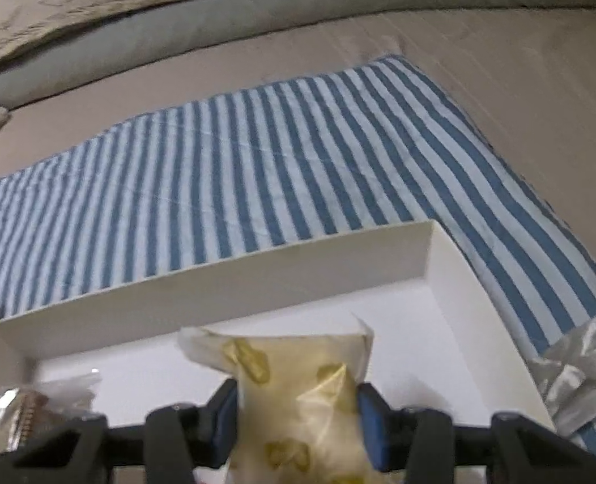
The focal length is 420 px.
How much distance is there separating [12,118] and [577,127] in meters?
1.00

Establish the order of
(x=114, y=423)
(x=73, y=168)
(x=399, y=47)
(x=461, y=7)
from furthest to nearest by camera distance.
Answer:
(x=461, y=7), (x=399, y=47), (x=73, y=168), (x=114, y=423)

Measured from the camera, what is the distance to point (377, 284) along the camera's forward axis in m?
0.28

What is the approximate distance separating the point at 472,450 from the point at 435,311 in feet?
0.64

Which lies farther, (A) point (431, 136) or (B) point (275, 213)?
(A) point (431, 136)

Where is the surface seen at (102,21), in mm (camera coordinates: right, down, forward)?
(-390, -459, 706)

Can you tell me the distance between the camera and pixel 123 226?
380 mm

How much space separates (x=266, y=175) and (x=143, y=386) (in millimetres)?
226

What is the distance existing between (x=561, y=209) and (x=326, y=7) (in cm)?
64.7

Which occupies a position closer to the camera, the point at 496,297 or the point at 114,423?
the point at 114,423

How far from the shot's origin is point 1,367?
0.24 m

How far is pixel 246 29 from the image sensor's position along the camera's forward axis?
766 mm

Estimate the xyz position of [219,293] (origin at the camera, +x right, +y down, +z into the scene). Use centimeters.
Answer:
(-5.1, 3.3, 27.0)

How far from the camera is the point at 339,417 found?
11.9cm

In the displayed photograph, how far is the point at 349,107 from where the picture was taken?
465mm

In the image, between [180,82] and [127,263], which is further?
[180,82]

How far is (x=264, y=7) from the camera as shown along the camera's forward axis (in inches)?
29.45

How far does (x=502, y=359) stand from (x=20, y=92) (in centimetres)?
96.2

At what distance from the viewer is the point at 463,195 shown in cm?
32.9

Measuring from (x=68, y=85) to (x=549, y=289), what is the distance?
35.59 inches

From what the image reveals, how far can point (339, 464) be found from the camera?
0.365 feet

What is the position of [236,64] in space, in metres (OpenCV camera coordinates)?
(-0.102, -0.300, 0.662)

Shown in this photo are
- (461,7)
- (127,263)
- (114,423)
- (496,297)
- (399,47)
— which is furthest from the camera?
(461,7)
